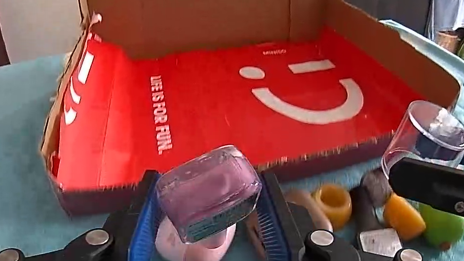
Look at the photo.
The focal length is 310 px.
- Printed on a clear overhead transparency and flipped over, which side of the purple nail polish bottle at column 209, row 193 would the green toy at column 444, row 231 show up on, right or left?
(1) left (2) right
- 1
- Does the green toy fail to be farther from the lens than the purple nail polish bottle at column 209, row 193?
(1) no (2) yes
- 1
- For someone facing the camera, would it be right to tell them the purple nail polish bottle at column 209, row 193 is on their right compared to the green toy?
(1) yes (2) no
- 1
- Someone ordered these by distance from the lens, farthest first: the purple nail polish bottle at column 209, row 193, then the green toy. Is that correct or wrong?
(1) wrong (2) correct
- 1
